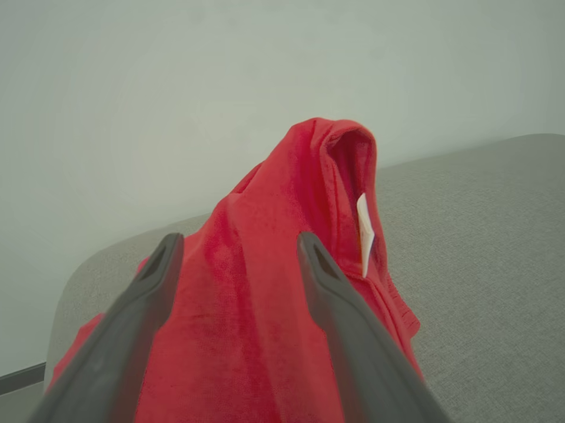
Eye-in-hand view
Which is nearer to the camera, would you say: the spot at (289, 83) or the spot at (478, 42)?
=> The spot at (289, 83)
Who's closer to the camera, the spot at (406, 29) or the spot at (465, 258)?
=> The spot at (465, 258)
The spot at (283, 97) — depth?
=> Around 447 mm
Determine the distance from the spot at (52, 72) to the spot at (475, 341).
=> Around 494 mm
